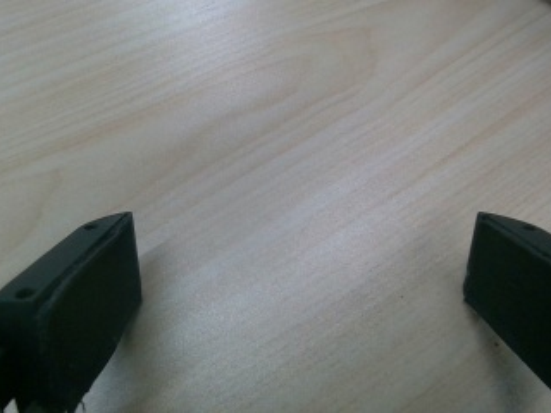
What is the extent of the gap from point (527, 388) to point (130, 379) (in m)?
0.10

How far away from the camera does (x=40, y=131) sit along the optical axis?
5.04 inches

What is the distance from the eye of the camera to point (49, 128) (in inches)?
5.07

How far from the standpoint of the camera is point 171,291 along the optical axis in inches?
4.09

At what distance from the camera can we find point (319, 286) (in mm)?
106

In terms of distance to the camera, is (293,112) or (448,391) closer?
(448,391)

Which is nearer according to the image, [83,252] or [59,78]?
[83,252]

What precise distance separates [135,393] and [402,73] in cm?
13.9

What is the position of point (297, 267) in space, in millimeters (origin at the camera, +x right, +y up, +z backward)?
(6, -18, -108)

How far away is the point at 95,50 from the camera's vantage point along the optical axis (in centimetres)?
14.7

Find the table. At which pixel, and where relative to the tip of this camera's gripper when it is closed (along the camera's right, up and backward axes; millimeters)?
[286,129], offset (-2, 34, -17)

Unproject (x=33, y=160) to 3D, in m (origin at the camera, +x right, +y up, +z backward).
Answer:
(-0.081, 0.015, -0.122)

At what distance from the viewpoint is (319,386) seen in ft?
0.31

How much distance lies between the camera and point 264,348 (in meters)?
0.10

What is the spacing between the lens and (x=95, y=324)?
7.0cm

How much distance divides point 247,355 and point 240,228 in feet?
0.12

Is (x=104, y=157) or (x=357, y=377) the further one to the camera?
(x=104, y=157)
